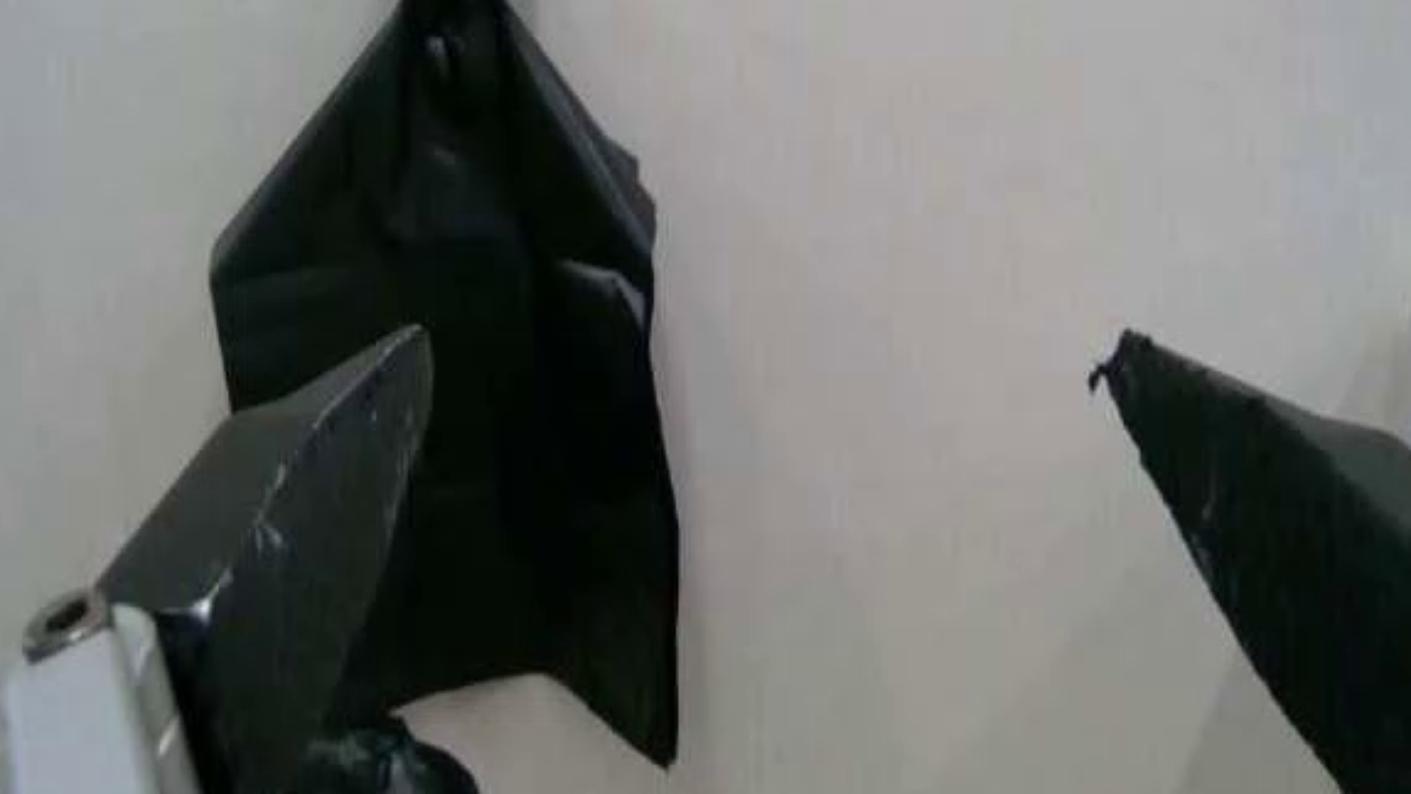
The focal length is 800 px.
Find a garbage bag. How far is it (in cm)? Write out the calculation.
Location: (453, 197)
Edges: (216, 316), (652, 283)
Span in pixels = √((652 - 216)² + (316 - 283)²) = 437 px
Real span ≈ 25.5 cm
Distance from the camera = focal length × real span / span in pixels = 800 × 25.5 / 437 = 46.7 cm
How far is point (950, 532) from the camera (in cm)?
54.6
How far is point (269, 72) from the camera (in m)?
0.506
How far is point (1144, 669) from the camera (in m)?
0.559
